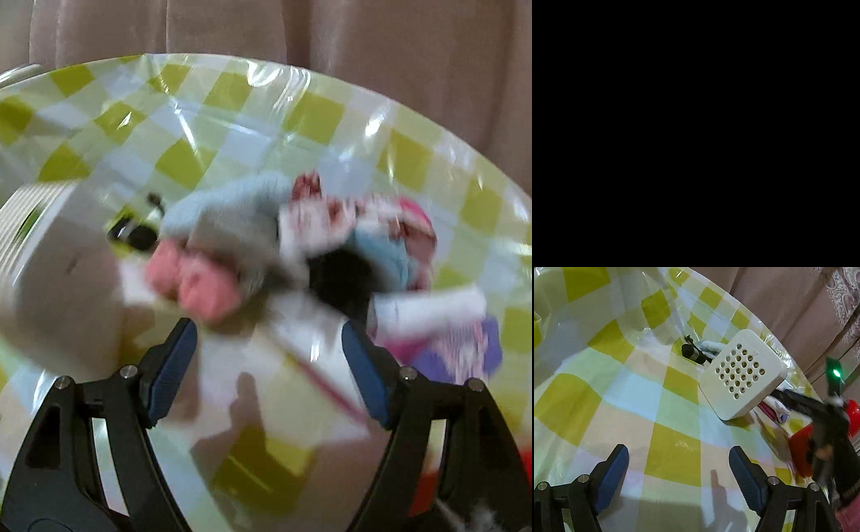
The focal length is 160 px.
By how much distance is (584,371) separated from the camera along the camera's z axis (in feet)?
0.418

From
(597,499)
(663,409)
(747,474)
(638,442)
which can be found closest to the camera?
(597,499)

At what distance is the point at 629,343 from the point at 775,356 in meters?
0.193

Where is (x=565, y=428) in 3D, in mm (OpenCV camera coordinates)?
(-97, 22, 87)

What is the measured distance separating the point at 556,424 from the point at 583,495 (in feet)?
0.217

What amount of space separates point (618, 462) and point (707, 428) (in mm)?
127

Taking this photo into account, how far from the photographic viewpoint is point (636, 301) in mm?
185

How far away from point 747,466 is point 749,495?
1.8 cm

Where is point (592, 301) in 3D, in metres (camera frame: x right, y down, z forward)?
(-0.106, -0.106, 0.118)

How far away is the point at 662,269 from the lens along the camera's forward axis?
280mm

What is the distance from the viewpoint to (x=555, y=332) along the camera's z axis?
9.0 cm

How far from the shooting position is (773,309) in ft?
1.397

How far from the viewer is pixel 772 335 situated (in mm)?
476

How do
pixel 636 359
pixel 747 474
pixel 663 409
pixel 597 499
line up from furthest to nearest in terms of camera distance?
pixel 636 359 → pixel 663 409 → pixel 747 474 → pixel 597 499

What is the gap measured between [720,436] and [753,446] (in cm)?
7.8

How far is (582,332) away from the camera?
12.7 centimetres

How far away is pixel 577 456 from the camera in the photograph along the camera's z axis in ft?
0.275

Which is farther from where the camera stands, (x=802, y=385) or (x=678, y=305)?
(x=802, y=385)

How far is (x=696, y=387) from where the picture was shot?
0.245 metres

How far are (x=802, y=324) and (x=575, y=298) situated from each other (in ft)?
2.148

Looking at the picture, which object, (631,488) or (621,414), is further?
(621,414)

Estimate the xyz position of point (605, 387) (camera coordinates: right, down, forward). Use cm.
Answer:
(-8.8, -1.2, 13.6)
